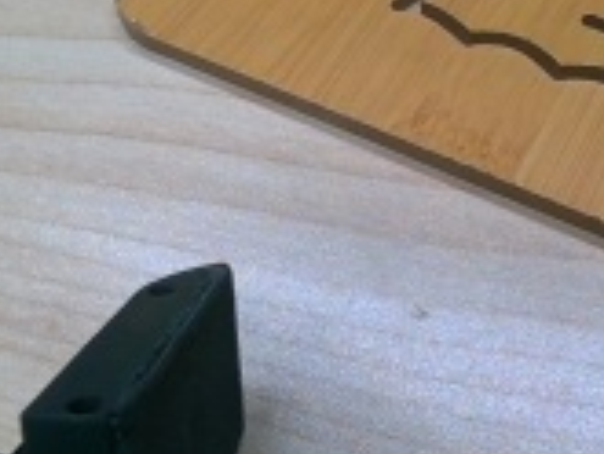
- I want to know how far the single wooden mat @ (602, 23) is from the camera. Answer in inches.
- About 5 in.
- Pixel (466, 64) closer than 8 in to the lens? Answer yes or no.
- Yes.
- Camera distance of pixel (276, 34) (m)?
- About 0.14 m.
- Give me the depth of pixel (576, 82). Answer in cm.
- About 13 cm.
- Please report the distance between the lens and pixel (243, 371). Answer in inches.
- About 4 in.
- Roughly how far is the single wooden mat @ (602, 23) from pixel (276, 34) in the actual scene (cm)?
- About 6 cm.
